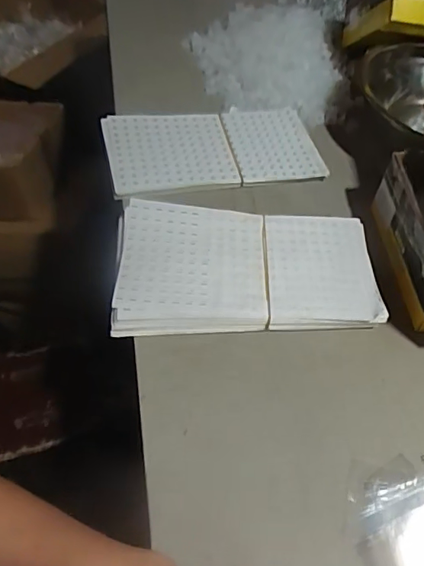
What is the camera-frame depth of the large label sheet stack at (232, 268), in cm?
46.6
